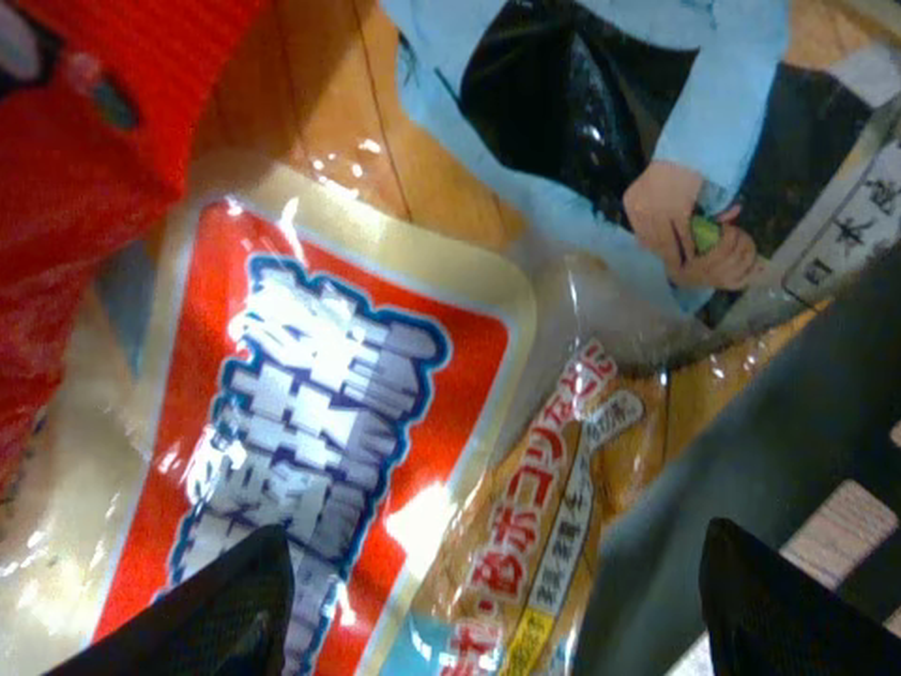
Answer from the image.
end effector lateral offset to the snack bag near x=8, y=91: 4.7 centimetres to the left
